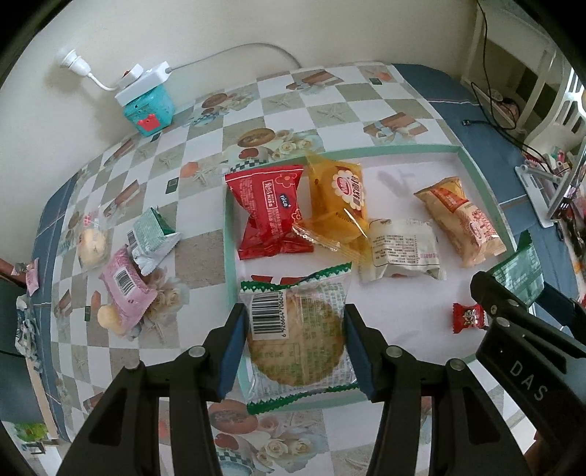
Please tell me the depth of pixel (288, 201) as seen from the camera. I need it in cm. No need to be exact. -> About 19 cm
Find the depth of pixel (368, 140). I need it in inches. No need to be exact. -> About 10 in
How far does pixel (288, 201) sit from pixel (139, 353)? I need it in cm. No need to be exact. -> About 24 cm
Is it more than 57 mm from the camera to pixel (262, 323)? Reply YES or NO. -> YES
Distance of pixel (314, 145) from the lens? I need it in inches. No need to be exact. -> About 10 in
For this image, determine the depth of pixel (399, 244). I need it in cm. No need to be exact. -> About 19 cm
